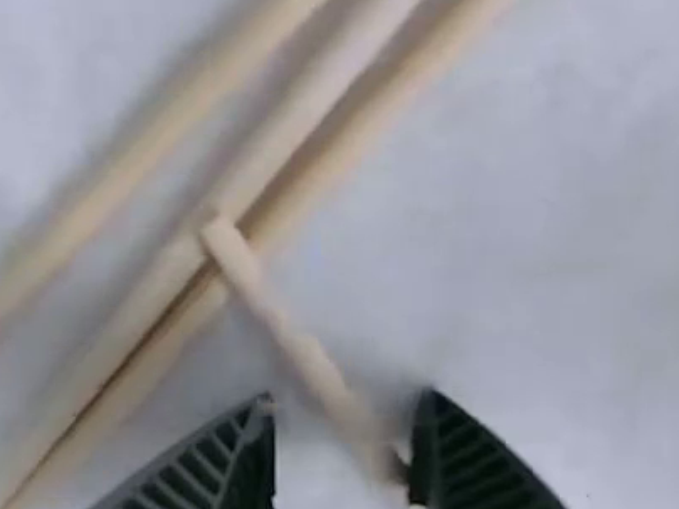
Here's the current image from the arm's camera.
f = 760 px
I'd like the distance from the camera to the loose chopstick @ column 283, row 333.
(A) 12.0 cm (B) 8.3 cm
A
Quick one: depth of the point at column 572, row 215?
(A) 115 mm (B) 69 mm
A
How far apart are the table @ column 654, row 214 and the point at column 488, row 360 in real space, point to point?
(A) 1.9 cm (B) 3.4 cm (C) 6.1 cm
B
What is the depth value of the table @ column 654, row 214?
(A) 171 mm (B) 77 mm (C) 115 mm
C
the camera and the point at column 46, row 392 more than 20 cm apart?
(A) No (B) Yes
A
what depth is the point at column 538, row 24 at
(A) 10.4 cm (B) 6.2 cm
A
